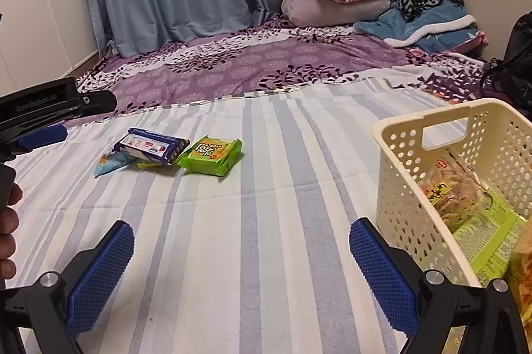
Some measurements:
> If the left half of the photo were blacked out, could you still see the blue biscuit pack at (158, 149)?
no
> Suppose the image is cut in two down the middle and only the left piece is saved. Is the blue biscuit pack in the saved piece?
yes
